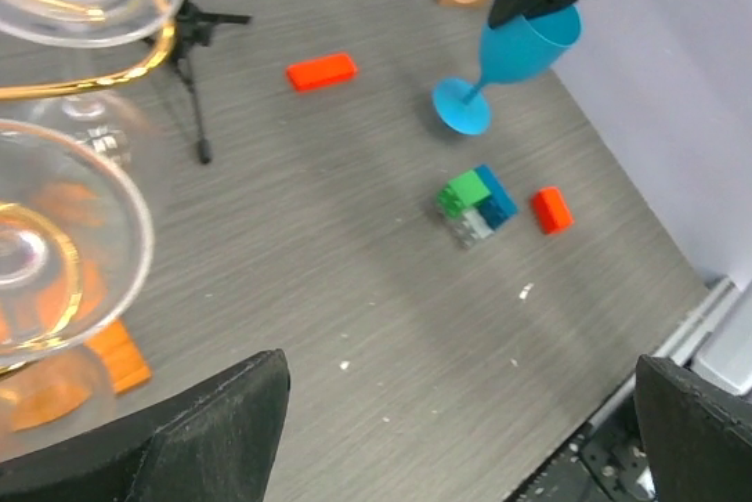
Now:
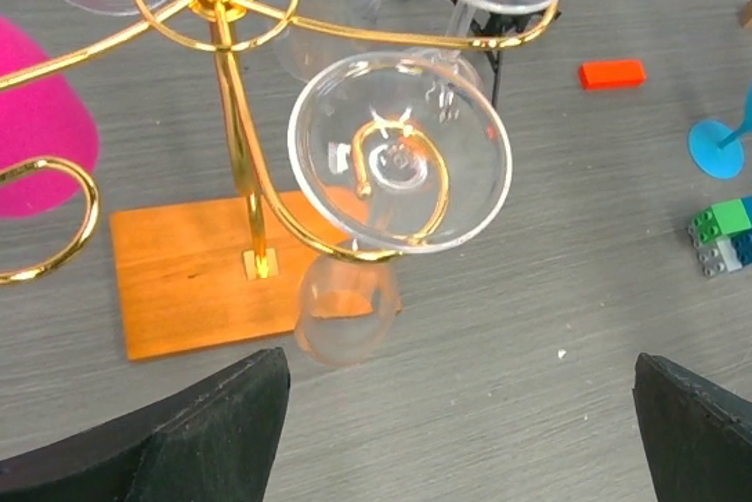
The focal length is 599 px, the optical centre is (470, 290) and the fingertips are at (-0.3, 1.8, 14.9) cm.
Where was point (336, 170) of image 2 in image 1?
out of view
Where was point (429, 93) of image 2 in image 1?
[10, 158]
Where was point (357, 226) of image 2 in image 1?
out of view
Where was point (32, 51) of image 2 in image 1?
out of view
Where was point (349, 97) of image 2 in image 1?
out of view
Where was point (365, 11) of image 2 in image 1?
out of view
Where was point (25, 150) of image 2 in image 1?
out of view
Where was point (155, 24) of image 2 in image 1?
out of view
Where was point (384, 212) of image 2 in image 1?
out of view
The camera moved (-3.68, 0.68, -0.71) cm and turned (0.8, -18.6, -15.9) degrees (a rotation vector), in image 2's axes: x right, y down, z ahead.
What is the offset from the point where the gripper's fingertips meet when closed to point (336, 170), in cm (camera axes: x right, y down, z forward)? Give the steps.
Match in image 1: out of view, so can't triangulate
Estimated depth ~ 17.6 cm
Right of the camera = (x - centre x) * depth / focal length = (336 - 470) * 17.6 / 599 = -3.9 cm
Down from the camera = (y - centre y) * depth / focal length = (170 - 290) * 17.6 / 599 = -3.5 cm
Offset = (right, down, depth) - fingertips = (-3.9, -3.5, 17.6) - (-0.3, 1.8, 14.9) = (-3.6, -5.3, 2.7) cm
Between the fingers? no
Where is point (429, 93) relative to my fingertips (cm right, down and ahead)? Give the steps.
Match in image 1: (10, 158)
Lens distortion: small
With the camera's turn undone = (10, 158) rotated by (-0.8, 18.6, 15.9) degrees = (305, 108)
Parallax in x = 305 - 429 = -124 px
Pixels from centre = 305 - 470 = -165 px
Depth = (focal length * move right - pixels from centre * move ahead) / parallax = (599 * (-3.68) - (-165) * (-0.71)) / (-124) = (-2204.32 - 117.15) / (-124) = -2321.47 / (-124) = 18.7 cm
Right of the camera = (x - centre x) * depth / focal length = (429 - 470) * 18.7 / 599 = -1.3 cm
Down from the camera = (y - centre y) * depth / focal length = (93 - 290) * 18.7 / 599 = -6.2 cm
Offset = (right, down, depth) - fingertips = (-1.3, -6.2, 18.7) - (-0.3, 1.8, 14.9) = (-1.0, -8.0, 3.8) cm
Between the fingers? no
